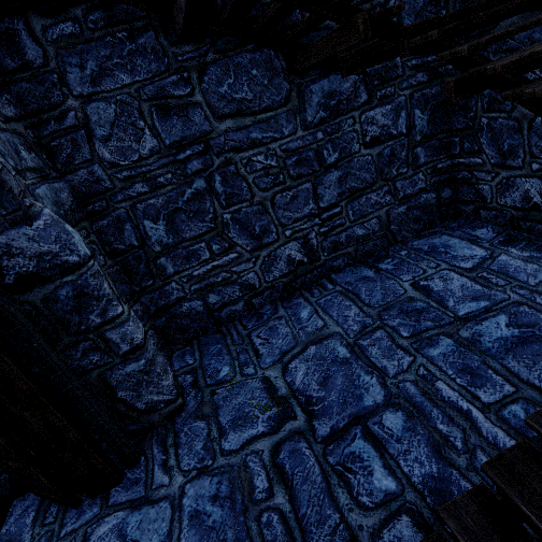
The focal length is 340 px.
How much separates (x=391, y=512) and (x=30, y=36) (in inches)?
239

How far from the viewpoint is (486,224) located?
6.00 m

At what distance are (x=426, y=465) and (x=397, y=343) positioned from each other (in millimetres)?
1582

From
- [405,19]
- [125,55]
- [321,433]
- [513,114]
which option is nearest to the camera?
[321,433]

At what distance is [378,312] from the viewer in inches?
194

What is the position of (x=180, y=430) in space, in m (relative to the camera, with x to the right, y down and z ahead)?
(-1.12, 1.98, 4.25)

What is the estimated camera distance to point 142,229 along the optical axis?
5122 millimetres

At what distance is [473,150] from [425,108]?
106 centimetres

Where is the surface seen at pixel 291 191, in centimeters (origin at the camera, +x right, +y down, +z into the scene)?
(34, -126, 555)

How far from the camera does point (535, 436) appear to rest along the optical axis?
9.13 feet

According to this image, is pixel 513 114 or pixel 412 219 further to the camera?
pixel 412 219

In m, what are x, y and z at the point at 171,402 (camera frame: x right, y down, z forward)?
(-1.26, 1.68, 4.39)

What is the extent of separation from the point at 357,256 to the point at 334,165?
171 centimetres

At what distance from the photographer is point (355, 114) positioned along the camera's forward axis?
541 centimetres

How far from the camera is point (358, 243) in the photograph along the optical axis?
623 cm

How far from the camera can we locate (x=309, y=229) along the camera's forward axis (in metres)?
5.86

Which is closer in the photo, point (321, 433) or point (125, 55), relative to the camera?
point (321, 433)

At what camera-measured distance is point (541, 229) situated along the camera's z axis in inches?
199

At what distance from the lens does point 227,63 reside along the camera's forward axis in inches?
185

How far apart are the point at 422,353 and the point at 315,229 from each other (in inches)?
108

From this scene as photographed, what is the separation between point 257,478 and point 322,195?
13.7 feet

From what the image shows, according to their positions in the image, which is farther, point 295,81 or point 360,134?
point 360,134

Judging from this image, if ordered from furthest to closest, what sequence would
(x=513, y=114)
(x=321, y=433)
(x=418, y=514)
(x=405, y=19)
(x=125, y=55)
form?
(x=405, y=19), (x=513, y=114), (x=125, y=55), (x=321, y=433), (x=418, y=514)
